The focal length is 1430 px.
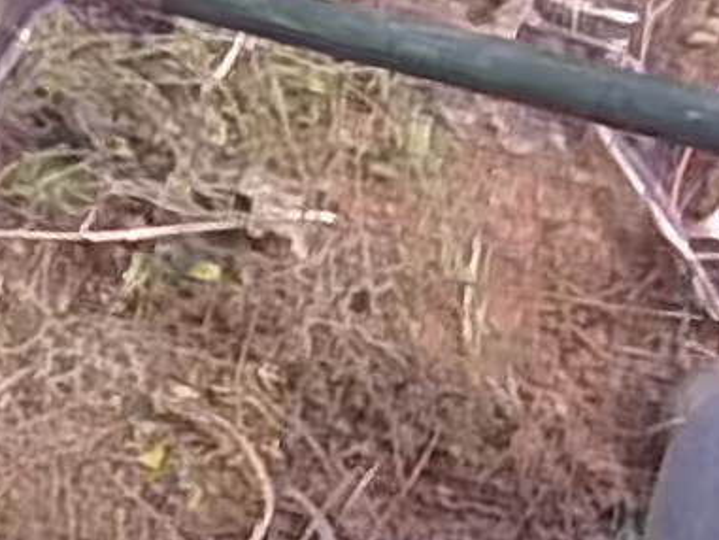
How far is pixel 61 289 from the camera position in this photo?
2.586 ft

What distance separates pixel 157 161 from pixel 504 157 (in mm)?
193

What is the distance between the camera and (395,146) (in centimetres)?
79.6

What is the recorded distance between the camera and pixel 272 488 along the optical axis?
765 mm

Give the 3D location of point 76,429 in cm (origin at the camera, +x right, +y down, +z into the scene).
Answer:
(-14.9, 8.4, 77.7)

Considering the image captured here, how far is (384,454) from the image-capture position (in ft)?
2.521

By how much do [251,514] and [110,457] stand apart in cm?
8.1

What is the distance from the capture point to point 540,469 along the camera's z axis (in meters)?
0.767

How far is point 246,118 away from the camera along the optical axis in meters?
0.789

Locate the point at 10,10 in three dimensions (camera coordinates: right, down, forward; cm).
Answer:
(-16.3, -12.2, 68.0)

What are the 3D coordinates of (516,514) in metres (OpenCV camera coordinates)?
(0.084, 0.131, 0.770)

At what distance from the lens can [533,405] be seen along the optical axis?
2.518 feet

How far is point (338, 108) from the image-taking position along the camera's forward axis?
796 mm

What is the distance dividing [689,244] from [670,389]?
82mm

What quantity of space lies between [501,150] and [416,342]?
122 mm

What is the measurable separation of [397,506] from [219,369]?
11.9cm

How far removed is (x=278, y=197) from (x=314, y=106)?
5.6 cm

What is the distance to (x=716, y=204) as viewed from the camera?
0.771m
